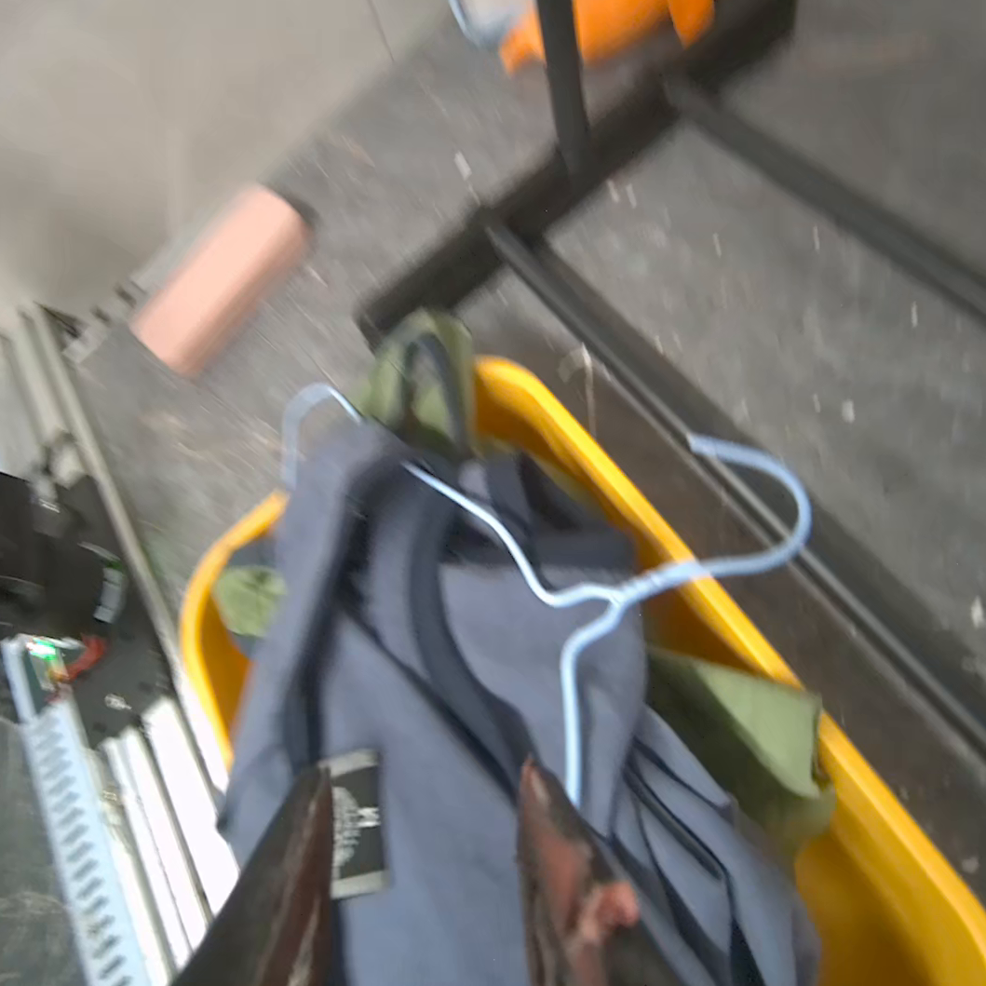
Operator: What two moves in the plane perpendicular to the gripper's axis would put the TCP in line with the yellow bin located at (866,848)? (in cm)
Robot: 18.1 cm to the right, 17.3 cm down
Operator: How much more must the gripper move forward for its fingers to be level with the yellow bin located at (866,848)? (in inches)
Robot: 4.0 in
